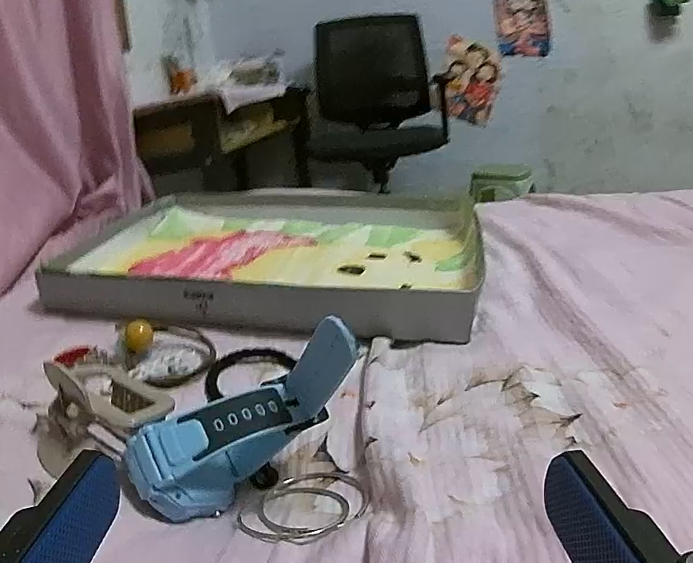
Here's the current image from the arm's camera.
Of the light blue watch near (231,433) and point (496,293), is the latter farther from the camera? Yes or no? Yes.
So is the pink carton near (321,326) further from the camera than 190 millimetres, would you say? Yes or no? This image doesn't seem to have a pink carton in it.
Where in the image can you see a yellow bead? (137,335)
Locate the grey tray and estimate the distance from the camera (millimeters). (257,300), 323 millimetres
